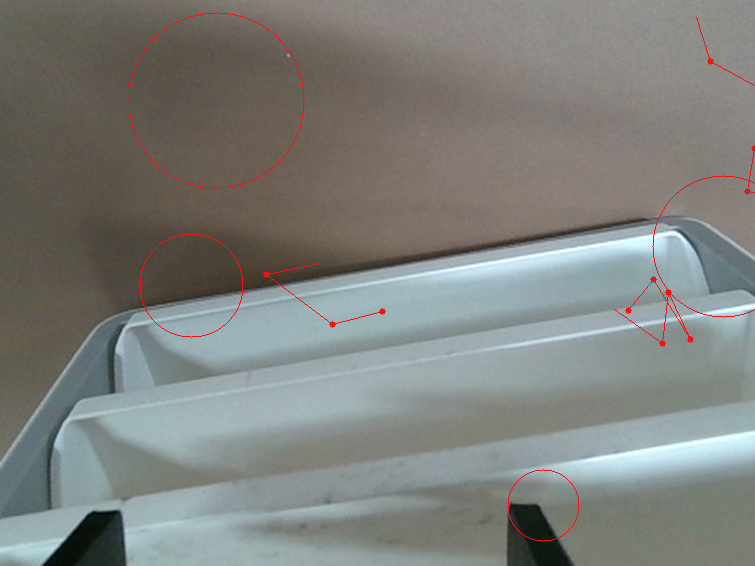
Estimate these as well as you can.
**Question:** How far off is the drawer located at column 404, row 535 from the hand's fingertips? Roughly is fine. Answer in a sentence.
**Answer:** The fingertips are 2 centimetres from the drawer located at column 404, row 535.

